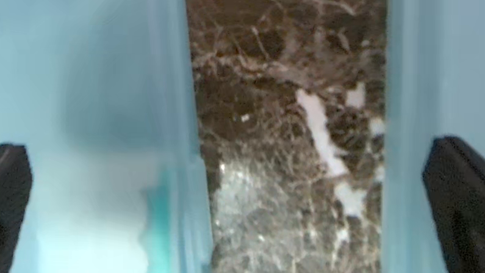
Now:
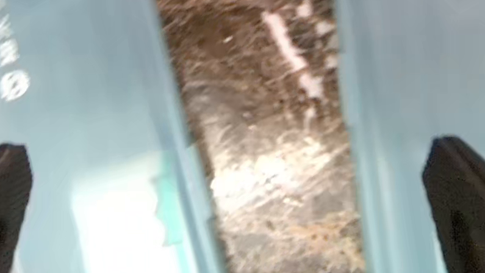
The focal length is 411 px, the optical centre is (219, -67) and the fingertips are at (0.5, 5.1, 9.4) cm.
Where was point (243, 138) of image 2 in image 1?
[248, 250]
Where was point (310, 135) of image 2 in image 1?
[338, 264]
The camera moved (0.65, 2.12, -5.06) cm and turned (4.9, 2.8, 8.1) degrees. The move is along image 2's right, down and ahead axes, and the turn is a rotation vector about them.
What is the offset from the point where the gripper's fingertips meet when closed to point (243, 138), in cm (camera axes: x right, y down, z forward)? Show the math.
Match in image 1: (248, 250)
Lens distortion: small
Without the rotation = (248, 250) rotated by (-4.9, -2.8, -8.1) degrees = (279, 302)
Disparity in y = 302 - 138 = 164 px
Pixels from centre = 302 - (-67) = 369 px
Depth = (focal length * move down - pixels from centre * move ahead) / disparity = (411 * 2.12 - 369 * (-5.06)) / 164 = (871.32 - (-1867.14)) / 164 = 2738.46 / 164 = 16.7 cm
Right of the camera ~ 1.0 cm
Down from the camera ~ 7.8 cm
From the fingertips = (right, down, depth) - fingertips = (1.0, 7.8, 16.7) - (0.5, 5.1, 9.4) = (0.5, 2.7, 7.3) cm
Would the fingertips close on that exact spot? no
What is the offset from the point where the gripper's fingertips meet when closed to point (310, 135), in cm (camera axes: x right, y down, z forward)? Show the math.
Match in image 1: (338, 264)
Lens distortion: small
Without the rotation = (338, 264) rotated by (-4.9, -2.8, -8.1) degrees = (375, 299)
Disparity in y = 299 - 135 = 164 px
Pixels from centre = 299 - (-67) = 366 px
Depth = (focal length * move down - pixels from centre * move ahead) / disparity = (411 * 2.12 - 366 * (-5.06)) / 164 = (871.32 - (-1851.96)) / 164 = 2723.28 / 164 = 16.6 cm
Right of the camera ~ 3.7 cm
Down from the camera ~ 7.6 cm
From the fingertips = (right, down, depth) - fingertips = (3.7, 7.6, 16.6) - (0.5, 5.1, 9.4) = (3.2, 2.5, 7.2) cm
Would the fingertips close on that exact spot? no
